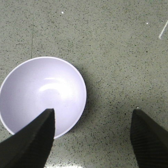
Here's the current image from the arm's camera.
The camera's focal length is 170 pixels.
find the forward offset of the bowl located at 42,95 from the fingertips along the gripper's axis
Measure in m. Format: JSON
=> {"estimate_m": 0.180}
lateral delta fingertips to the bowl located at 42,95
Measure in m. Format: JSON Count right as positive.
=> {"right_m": -0.091}
